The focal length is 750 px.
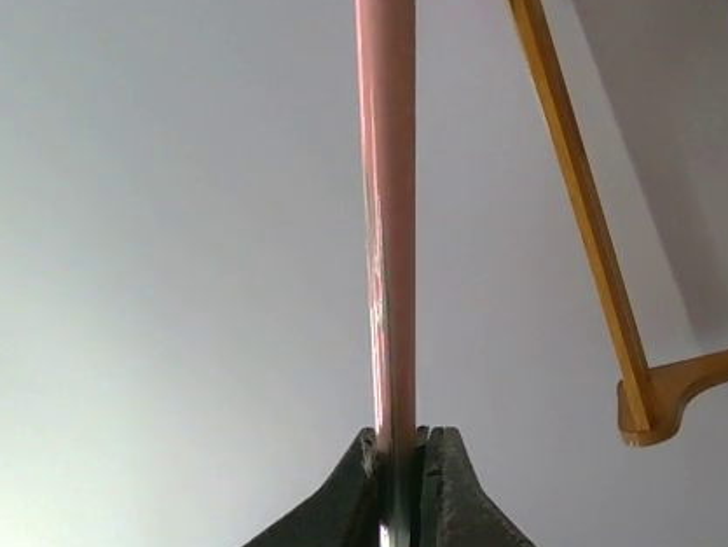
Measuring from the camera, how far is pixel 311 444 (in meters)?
0.710

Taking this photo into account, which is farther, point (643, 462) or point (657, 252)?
point (643, 462)

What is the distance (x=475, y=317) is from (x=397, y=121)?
21.75 inches

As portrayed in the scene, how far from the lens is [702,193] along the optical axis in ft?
1.758

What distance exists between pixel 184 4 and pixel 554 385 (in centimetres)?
42.7

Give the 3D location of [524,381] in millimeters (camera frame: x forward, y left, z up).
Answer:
(638, -141, -94)

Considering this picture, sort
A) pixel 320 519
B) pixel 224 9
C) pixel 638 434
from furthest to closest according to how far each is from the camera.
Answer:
pixel 224 9 > pixel 638 434 > pixel 320 519

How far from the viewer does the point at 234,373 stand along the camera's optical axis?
27.82 inches

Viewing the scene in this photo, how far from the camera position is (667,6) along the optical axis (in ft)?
1.664

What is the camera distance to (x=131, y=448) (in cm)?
76.5

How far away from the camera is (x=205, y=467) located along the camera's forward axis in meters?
0.750

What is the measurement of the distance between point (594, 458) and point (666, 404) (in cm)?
17.2

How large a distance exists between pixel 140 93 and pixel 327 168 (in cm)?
16.4

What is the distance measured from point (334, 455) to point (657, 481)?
0.979ft

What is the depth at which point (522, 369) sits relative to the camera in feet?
2.084

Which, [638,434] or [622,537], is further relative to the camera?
[622,537]

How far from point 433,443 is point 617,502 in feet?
1.935

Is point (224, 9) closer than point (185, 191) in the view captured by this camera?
Yes

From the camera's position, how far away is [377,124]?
0.089m

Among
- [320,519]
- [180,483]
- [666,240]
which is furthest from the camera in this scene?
[180,483]

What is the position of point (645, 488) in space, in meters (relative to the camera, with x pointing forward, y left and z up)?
(0.641, -0.254, -0.194)

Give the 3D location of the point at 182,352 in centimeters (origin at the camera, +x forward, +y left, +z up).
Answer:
(71.4, 16.4, -7.4)

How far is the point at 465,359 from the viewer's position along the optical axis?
646 millimetres
